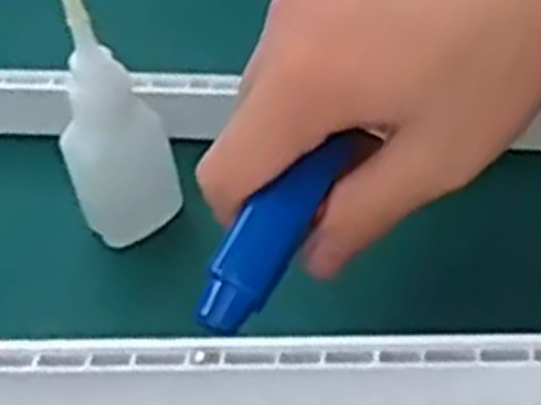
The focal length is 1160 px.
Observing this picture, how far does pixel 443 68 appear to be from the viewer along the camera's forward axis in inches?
12.60

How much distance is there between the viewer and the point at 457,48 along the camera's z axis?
316mm

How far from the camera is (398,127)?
1.079 feet

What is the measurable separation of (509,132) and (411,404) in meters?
0.082

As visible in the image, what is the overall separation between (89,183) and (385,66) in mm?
143

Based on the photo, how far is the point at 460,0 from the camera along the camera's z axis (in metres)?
0.312

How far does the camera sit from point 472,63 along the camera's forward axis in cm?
31.8

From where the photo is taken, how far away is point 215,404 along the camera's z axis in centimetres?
33.9

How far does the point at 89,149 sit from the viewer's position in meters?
0.414

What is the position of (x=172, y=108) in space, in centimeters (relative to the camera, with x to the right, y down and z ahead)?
(-3.8, -3.7, 46.5)

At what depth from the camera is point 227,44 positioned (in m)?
0.546

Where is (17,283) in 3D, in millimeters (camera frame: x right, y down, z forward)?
(-96, 31, 461)

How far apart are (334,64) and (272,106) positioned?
0.074 ft

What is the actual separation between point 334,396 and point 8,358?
0.299ft

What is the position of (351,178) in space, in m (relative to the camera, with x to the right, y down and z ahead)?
(0.024, -0.007, 0.342)

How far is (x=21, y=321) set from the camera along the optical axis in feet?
1.475
